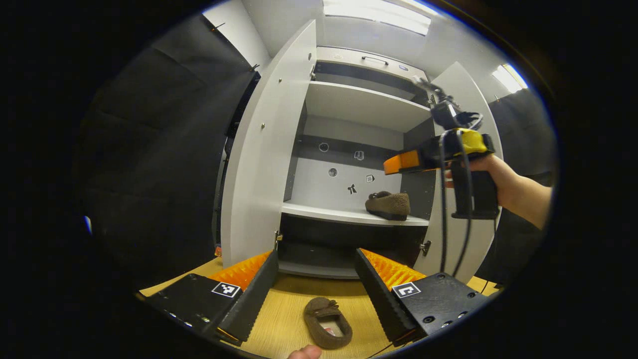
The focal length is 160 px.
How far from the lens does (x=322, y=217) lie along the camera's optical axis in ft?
1.286

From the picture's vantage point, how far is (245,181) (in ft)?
0.570

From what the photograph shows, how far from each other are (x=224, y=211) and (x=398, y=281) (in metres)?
0.175

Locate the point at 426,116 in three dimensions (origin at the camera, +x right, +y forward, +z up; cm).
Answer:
(40.5, 44.4, 27.7)

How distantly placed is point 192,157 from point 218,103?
0.420 metres

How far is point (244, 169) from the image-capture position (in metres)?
0.166

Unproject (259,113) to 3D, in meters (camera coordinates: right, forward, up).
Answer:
(-0.071, 0.170, 0.094)

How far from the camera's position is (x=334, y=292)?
0.396 meters

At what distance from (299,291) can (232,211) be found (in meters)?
0.427

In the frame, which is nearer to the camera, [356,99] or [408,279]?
[408,279]

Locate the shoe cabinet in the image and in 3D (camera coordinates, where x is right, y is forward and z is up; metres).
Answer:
[359,105], at (0.153, 0.514, 0.321)

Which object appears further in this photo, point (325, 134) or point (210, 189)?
point (210, 189)

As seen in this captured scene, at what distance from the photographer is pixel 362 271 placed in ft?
0.381

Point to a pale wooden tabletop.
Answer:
(288, 314)

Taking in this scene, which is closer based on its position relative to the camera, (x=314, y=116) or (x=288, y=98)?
(x=288, y=98)

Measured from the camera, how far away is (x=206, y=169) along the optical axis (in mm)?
769

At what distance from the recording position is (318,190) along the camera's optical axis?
659 mm

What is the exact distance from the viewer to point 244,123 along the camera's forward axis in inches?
6.04

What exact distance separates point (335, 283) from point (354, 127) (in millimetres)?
716
